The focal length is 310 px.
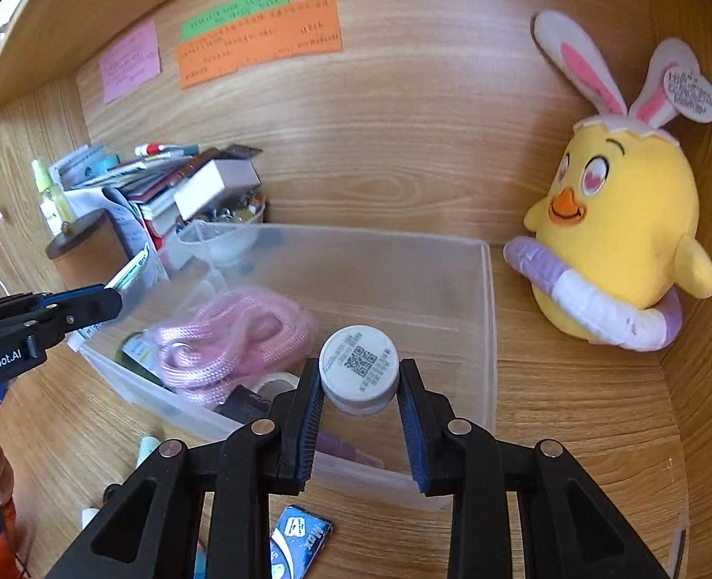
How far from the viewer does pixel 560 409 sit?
16.7 cm

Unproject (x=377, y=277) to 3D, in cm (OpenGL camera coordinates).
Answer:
(1.7, 0.9, -24.0)

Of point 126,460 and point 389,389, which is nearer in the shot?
point 389,389

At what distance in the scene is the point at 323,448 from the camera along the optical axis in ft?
0.473

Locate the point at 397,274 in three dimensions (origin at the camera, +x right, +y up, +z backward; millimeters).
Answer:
(31, 12, -232)

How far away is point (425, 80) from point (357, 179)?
0.129 meters

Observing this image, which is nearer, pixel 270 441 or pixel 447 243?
pixel 270 441

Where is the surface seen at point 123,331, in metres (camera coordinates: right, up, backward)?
(-0.187, -0.033, -0.195)

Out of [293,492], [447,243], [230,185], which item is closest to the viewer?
[293,492]

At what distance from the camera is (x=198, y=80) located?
0.269 meters

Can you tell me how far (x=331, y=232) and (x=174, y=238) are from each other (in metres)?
0.146

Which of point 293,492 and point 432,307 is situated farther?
point 432,307

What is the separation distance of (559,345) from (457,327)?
91 millimetres

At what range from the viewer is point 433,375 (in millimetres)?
206

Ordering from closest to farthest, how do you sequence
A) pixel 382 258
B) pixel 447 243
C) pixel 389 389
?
pixel 389 389
pixel 447 243
pixel 382 258

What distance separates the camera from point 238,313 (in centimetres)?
20.4

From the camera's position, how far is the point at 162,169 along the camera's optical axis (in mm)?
274

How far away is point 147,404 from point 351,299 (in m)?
0.190

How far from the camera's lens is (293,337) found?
21.1cm

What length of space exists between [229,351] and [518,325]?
220 mm

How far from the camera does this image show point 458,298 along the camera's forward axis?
0.747 feet

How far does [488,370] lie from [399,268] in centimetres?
12.2

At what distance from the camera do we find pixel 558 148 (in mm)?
232
